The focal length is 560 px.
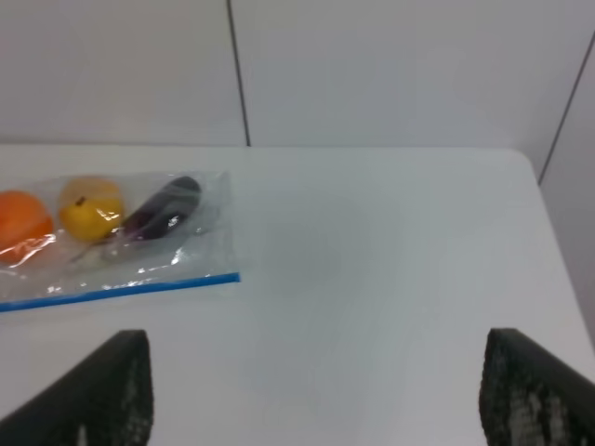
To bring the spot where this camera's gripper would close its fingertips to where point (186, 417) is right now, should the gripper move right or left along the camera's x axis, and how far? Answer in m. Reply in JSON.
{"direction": "left", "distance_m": 0.102}

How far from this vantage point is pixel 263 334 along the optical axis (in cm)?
55.7

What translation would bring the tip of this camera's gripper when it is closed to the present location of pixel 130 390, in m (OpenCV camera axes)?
(-0.035, 0.002, -0.011)

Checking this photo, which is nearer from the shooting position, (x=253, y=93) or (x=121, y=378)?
(x=121, y=378)

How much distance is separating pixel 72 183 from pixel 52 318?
157mm

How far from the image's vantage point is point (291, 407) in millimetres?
507

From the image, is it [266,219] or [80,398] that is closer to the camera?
[80,398]

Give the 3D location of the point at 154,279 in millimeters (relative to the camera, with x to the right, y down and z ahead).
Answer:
(-154, 59, 606)

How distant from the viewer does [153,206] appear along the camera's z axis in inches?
25.65

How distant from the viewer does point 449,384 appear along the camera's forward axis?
520mm

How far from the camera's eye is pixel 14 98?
693 mm

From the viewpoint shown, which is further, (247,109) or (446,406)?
(247,109)

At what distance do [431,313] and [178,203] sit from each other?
0.31 meters

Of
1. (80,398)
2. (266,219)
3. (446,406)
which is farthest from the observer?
(266,219)

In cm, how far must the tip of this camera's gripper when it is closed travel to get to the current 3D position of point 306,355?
43.2

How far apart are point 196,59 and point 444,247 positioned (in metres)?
0.35

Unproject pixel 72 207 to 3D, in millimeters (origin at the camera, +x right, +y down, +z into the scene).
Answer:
(-236, -17, 592)

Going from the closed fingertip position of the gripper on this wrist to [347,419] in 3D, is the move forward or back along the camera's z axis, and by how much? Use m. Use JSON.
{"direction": "forward", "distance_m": 0.378}

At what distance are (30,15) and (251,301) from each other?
0.38 meters

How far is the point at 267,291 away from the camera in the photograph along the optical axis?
23.33 inches

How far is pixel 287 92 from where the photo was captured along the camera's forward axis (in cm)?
67.0

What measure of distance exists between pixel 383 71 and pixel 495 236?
0.23 meters

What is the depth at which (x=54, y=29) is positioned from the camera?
2.021 ft

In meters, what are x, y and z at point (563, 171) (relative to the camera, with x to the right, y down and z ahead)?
(0.338, -0.067, 0.731)

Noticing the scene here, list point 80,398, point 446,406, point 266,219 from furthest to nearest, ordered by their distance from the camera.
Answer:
point 266,219, point 446,406, point 80,398

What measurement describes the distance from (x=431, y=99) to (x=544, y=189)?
0.697 ft

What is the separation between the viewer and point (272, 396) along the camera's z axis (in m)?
0.51
